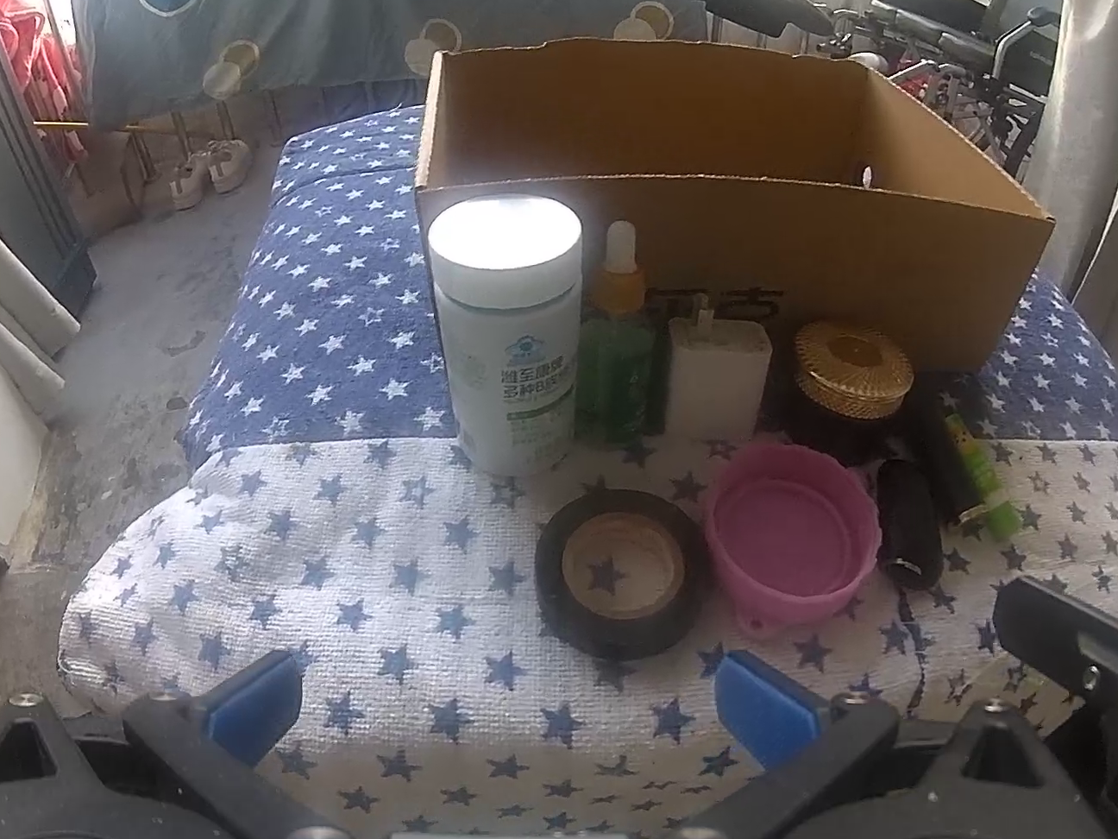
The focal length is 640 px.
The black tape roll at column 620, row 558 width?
6.7 cm.
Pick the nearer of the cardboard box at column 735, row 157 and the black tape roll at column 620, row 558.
The black tape roll.
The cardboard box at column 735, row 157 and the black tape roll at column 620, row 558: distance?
35.1 cm.
